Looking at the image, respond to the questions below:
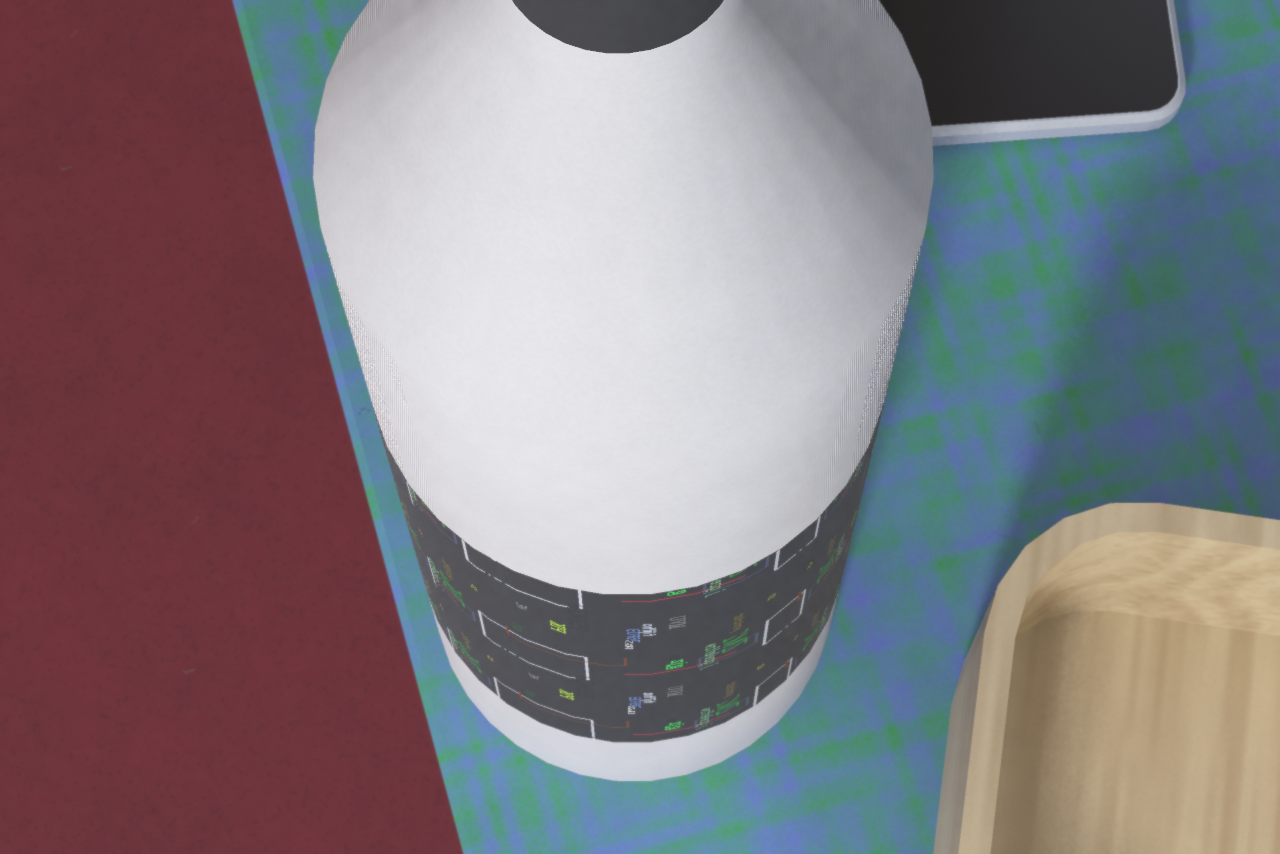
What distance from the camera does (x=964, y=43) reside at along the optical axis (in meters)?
0.651

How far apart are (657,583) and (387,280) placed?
91mm

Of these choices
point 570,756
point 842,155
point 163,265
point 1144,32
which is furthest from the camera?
point 163,265

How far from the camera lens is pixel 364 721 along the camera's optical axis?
150.9cm

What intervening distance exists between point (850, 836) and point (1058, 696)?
54 millimetres

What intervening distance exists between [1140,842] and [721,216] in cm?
28.1

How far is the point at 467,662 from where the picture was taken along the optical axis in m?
0.567

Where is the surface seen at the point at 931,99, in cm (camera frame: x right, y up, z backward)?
(6.7, 7.5, -64.7)

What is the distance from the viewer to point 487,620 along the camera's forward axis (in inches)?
19.94

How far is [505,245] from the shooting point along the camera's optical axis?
36.5 cm

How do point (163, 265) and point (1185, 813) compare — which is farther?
point (163, 265)

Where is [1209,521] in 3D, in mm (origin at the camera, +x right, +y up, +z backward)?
(113, -19, -556)

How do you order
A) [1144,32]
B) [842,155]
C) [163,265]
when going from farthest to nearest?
[163,265], [1144,32], [842,155]

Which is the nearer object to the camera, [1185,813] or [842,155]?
[842,155]

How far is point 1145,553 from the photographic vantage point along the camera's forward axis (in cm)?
57.0

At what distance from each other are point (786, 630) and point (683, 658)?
2.9 cm

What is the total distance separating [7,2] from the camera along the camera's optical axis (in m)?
1.645

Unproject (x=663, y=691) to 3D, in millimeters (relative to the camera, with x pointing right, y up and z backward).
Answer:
(4, -49, -526)

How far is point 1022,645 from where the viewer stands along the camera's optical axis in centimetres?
61.1

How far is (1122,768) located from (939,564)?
0.060 metres

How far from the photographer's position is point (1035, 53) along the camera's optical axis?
2.133 ft

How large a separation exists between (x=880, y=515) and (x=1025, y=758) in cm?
6.3
